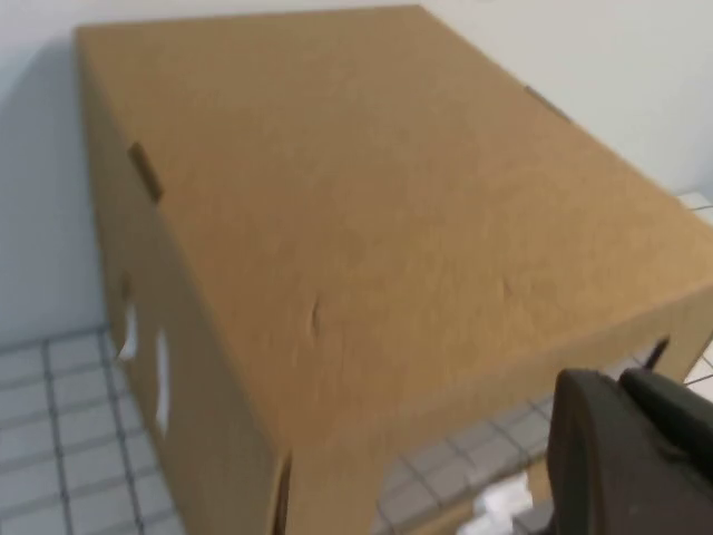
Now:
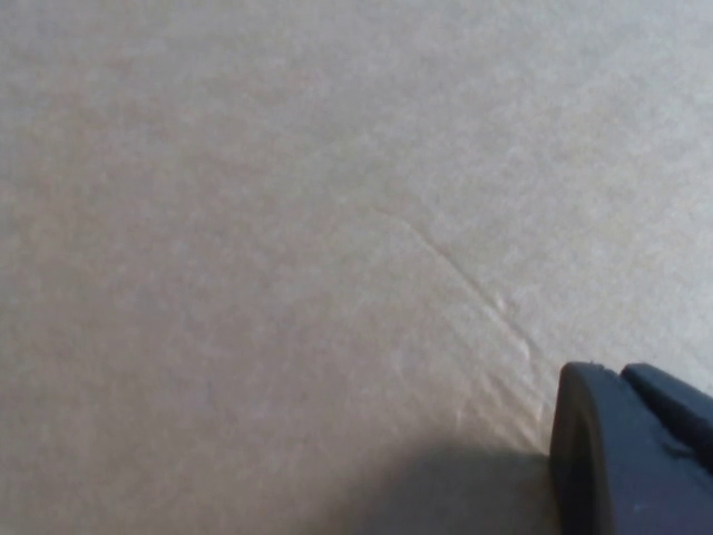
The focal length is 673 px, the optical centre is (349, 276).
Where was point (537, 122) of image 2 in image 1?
[466, 198]
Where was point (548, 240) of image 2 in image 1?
[459, 236]
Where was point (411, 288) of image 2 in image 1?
[398, 243]
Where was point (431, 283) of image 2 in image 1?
[406, 242]
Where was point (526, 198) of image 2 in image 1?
[453, 222]
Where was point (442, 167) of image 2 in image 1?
[420, 208]
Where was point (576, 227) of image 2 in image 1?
[473, 234]
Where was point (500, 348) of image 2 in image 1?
[430, 266]
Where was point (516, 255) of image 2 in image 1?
[444, 239]
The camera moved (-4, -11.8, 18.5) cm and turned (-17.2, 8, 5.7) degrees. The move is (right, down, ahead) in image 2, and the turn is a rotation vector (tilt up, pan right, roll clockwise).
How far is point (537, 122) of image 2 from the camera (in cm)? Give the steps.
In image 1: (466, 198)
Lens distortion: small
Corrected for the turn = (466, 198) rotated by (17.2, -8, -5.7) degrees = (357, -26)
Shift in x = 357 − 537 = -180 px
Pixels from centre = 357 − 349 = 8 px
Depth = (focal length × move right − pixels from centre × move ahead) / shift = (673 × (-4) − 8 × 18.5) / (-180) = (-2692 − 148) / (-180) = -2840 / (-180) = 15.8 cm
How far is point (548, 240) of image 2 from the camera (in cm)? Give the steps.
In image 1: (459, 236)
Lens distortion: small
Corrected for the turn = (459, 236) rotated by (17.2, -8, -5.7) degrees = (352, 18)
Shift in y = 18 − 240 = -222 px
Pixels from centre = 18 − 276 = -258 px
Depth = (focal length × move down − pixels from centre × move ahead) / shift = (673 × (-11.8) − (-258) × 18.5) / (-222) = (-7941.4 − (-4773)) / (-222) = -3168.4 / (-222) = 14.3 cm
